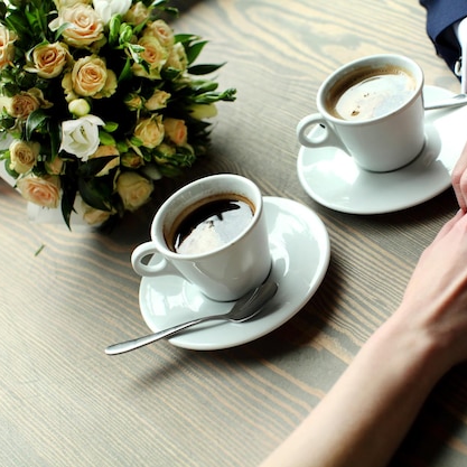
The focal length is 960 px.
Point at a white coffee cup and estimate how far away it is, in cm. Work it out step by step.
Pixel: (209, 257)
Edges: (134, 249), (267, 233)
Span in pixels = sqrt((267 - 134)^2 + (249 - 233)^2) = 134 px
Real span ≈ 9.5 cm
Depth = focal length * real span / span in pixels = 960 * 9.5 / 134 = 68.1 cm
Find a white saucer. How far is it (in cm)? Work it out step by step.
Pixel: (288, 271)
Edges: (151, 329), (328, 237)
Span in pixels = sqrt((328 - 151)^2 + (329 - 237)^2) = 199 px
Real span ≈ 14.6 cm
Depth = focal length * real span / span in pixels = 960 * 14.6 / 199 = 70.4 cm
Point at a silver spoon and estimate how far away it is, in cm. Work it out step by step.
Pixel: (233, 316)
Edges: (108, 354), (276, 289)
Span in pixels = sqrt((276 - 108)^2 + (354 - 289)^2) = 180 px
Real span ≈ 12.7 cm
Depth = focal length * real span / span in pixels = 960 * 12.7 / 180 = 67.7 cm
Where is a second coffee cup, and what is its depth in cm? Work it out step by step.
Pixel: (371, 112)
Edges: (300, 142), (422, 87)
Span in pixels = sqrt((422 - 300)^2 + (142 - 87)^2) = 134 px
Real span ≈ 10.3 cm
Depth = focal length * real span / span in pixels = 960 * 10.3 / 134 = 73.8 cm
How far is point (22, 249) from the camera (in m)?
0.819
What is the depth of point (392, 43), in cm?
86.6
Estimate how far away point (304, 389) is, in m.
0.639
